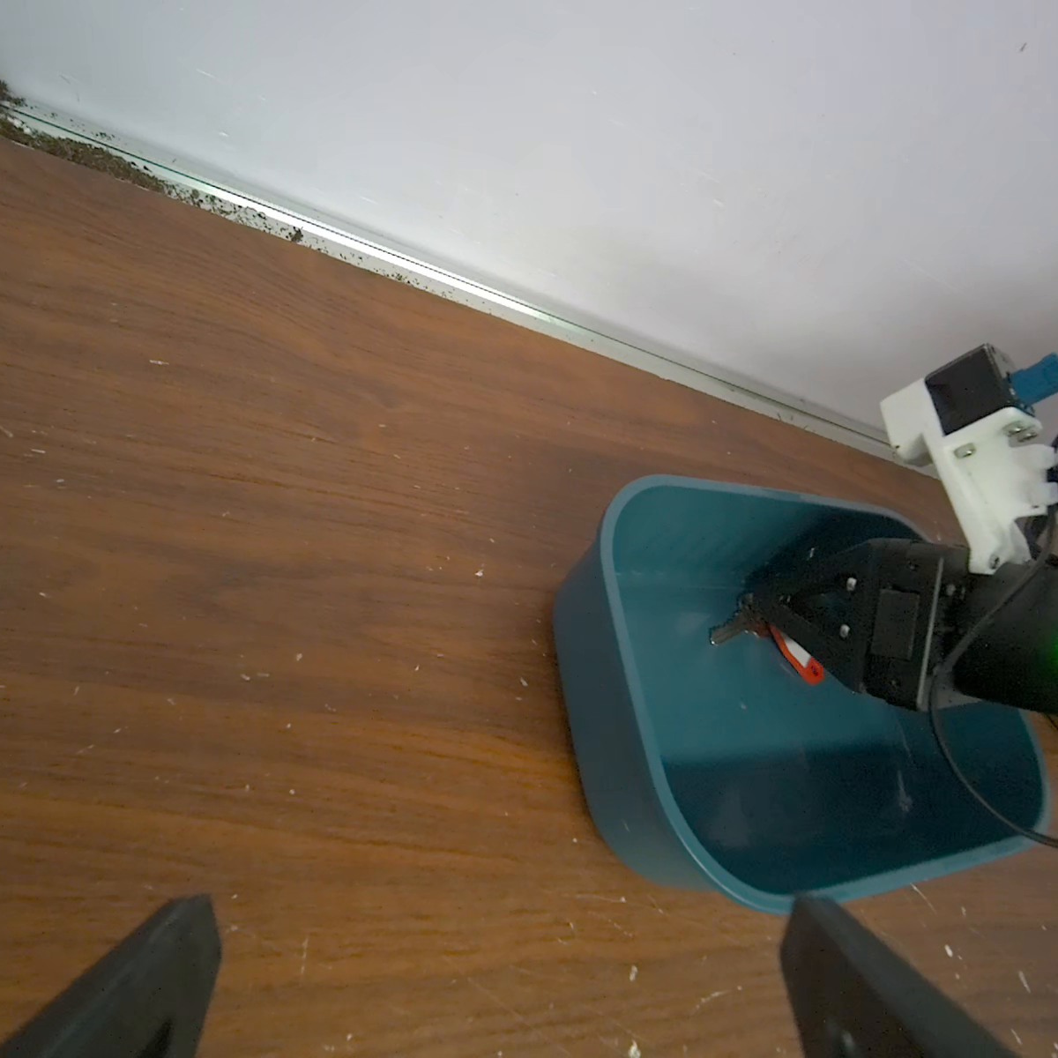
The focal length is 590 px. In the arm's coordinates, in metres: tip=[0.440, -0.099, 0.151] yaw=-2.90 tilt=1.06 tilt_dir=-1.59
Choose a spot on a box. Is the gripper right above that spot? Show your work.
Box: at (580, 724)
Where the gripper would land: (323, 928)
Error right in the picture ≈ 0.091 m
Error up in the picture ≈ 0.069 m
Picture right, in the arm's axes = (cos(yaw), sin(yaw)) = (cos(-2.90), sin(-2.90)) = (-0.971, -0.239)
Picture up, in the arm's axes = (-sin(yaw), cos(yaw)) = (0.239, -0.971)
Move = error right × picture right + error up × picture up = 0.091 × (-0.971, -0.239) + 0.069 × (0.239, -0.971) = (-0.072, -0.089) m
Goal = tip + move = (0.440, -0.099) + (-0.072, -0.089) = (0.368, -0.188) m
Length of the move = √((-0.072)² + (-0.089)²) = 0.114 m
Lined up (within 0.02 m)? 0.114 ≥ 0.02, so no
